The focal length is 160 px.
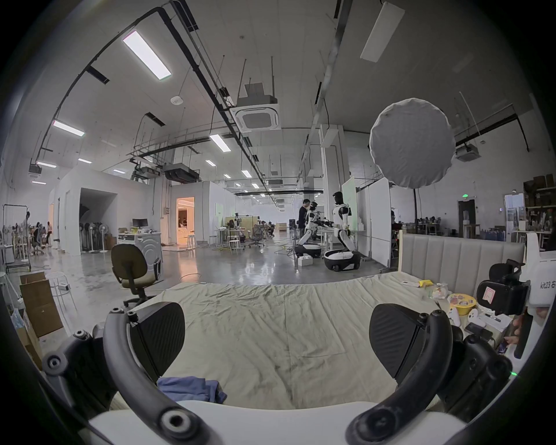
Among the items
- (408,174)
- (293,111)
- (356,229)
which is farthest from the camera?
(293,111)

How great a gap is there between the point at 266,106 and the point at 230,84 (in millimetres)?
2613

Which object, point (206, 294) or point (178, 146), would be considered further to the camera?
point (178, 146)

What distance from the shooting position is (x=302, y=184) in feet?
27.588

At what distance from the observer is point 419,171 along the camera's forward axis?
108.4cm

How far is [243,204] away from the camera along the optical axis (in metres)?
7.985

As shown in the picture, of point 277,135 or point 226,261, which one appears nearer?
point 226,261

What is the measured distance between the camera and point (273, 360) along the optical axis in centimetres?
45.1

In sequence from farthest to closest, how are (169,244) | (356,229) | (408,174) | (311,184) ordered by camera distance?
1. (311,184)
2. (169,244)
3. (356,229)
4. (408,174)

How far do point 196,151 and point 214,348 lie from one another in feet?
28.986

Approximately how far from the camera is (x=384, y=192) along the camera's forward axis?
276.6 cm

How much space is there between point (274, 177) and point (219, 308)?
8.501 metres

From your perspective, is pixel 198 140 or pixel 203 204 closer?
pixel 198 140

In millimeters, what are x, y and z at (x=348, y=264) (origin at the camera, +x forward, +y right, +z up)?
(2924, 1343, -785)

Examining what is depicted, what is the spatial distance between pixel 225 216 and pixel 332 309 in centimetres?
785.2

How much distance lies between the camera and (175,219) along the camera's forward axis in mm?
6870

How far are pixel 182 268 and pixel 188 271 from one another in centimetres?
40.1

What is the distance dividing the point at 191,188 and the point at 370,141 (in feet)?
25.837

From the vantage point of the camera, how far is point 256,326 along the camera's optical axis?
67.2 cm

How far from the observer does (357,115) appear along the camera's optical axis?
5.256m

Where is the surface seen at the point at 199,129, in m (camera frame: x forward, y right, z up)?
(5.808, -3.354, 4.010)

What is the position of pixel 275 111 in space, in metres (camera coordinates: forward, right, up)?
(2.975, -0.056, 2.353)

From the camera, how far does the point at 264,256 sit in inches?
197.13
